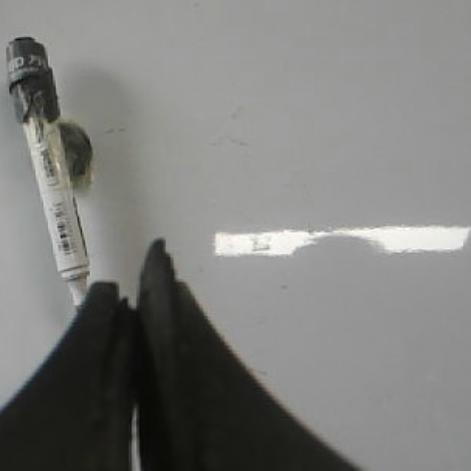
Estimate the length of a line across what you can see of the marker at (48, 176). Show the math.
Real size ≈ 12.7 cm
Edges: (22, 37), (73, 302)
Apparent size = √((73 - 22)² + (302 - 37)²) = 270 px
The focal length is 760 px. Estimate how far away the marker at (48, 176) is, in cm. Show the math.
Depth = focal length · real size / apparent size = 760 · 12.7 / 270 = 35.7 cm
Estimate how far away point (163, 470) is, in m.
0.085
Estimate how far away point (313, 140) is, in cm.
37.2
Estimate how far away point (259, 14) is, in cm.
38.6
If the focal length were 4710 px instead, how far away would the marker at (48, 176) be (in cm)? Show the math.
Depth = focal length · real size / apparent size = 4710 · 12.7 / 270 = 221.5 cm
